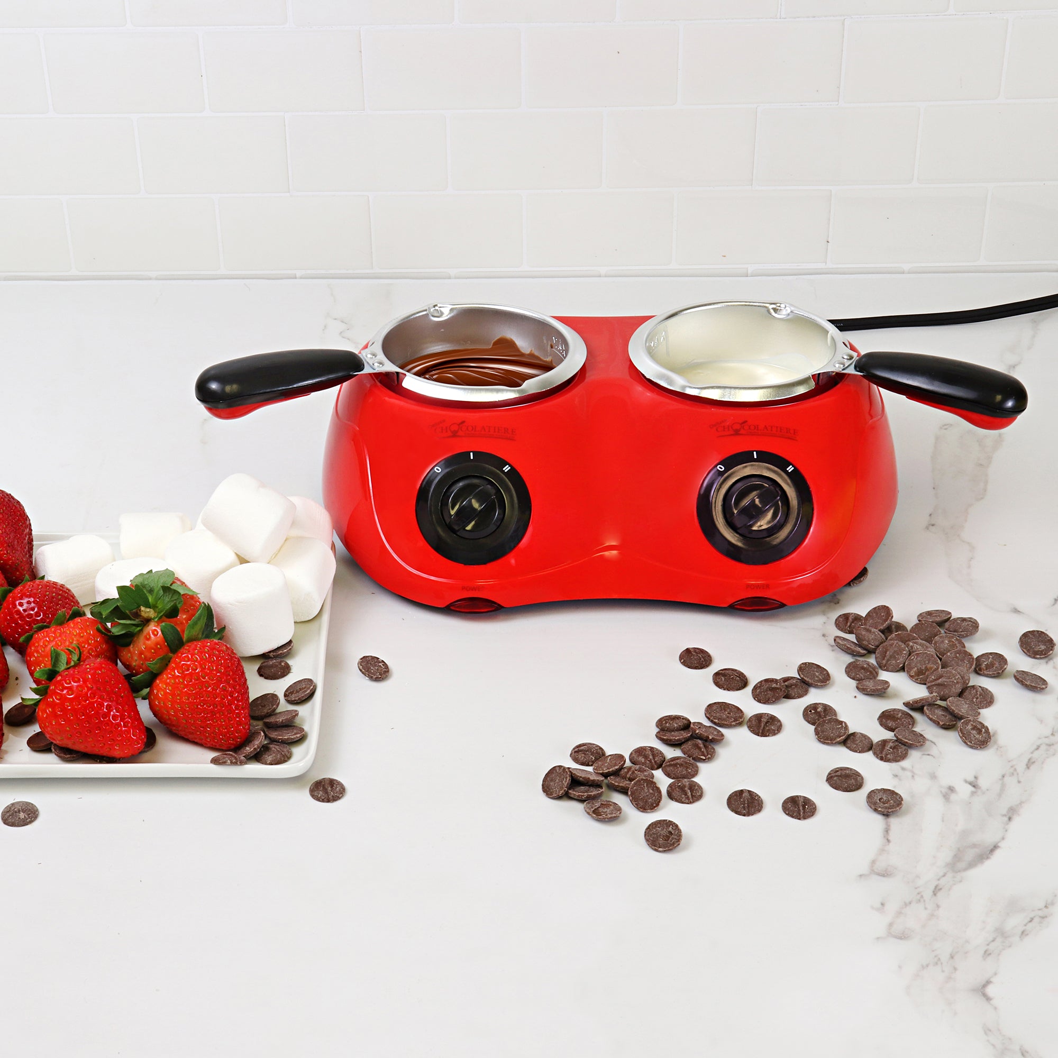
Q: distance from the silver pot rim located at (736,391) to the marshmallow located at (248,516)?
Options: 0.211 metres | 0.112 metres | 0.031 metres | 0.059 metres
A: 0.211 metres
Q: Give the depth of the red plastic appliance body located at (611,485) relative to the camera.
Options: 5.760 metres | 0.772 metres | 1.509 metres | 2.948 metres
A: 0.772 metres
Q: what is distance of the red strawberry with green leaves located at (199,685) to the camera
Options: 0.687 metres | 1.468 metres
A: 0.687 metres
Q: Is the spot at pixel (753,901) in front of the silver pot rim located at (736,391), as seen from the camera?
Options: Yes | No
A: Yes
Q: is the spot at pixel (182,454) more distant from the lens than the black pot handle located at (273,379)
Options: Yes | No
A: Yes
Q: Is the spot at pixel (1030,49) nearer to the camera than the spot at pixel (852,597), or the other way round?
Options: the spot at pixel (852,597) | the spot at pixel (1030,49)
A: the spot at pixel (852,597)
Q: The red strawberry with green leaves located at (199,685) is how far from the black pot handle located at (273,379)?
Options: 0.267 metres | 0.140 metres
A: 0.140 metres
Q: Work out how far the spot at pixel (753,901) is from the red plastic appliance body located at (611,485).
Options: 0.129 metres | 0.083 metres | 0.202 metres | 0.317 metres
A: 0.202 metres
